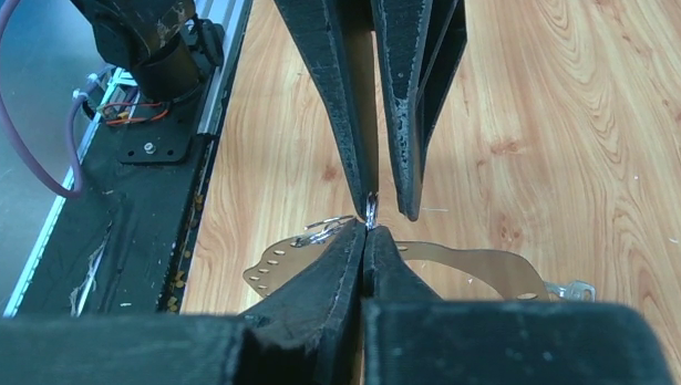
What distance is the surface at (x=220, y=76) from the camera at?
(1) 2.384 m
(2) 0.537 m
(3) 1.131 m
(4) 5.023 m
2
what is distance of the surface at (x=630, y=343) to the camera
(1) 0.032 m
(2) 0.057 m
1
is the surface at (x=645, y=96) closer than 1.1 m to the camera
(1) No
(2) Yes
2
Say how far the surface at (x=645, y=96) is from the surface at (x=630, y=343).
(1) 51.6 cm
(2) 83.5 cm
1
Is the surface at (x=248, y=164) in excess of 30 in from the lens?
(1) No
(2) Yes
1
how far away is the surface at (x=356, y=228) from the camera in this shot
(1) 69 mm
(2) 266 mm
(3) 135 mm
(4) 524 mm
3
